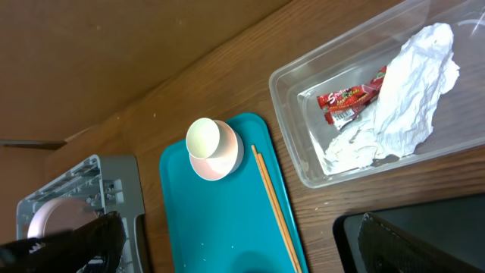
[request] The small pale pink round dish at 213,167 doesn't move. Which way, right or left, does the red shiny snack wrapper need to travel in the image to reach it?
[reply] Left
[request] I need the image direction: is the red shiny snack wrapper up or down from the small pale pink round dish at 213,167 in this shot?
[reply] Up
